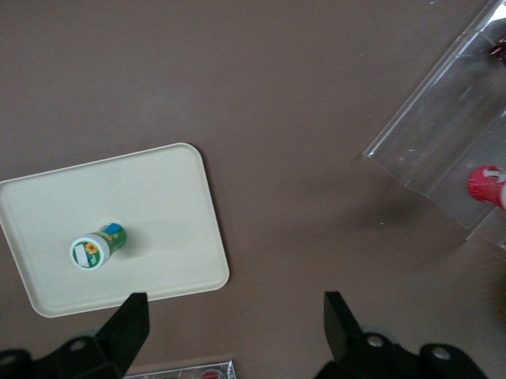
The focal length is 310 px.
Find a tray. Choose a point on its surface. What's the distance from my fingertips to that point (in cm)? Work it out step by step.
Where the fingertips would meet: at (237, 294), depth ≈ 15.5 cm
Tray: at (158, 204), depth ≈ 52.9 cm
Forward = object depth - fingertip depth = 52.9 - 15.5 = 37.4 cm
Right of the fingertips ≈ -16.1 cm
Down from the fingertips ≈ -2.7 cm
Distance = √(forward² + right² + down²) = √(37.4² + (-16.1)² + (-2.7)²) = 40.8 cm
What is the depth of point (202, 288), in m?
0.556
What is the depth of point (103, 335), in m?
0.106
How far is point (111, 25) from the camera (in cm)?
47.6
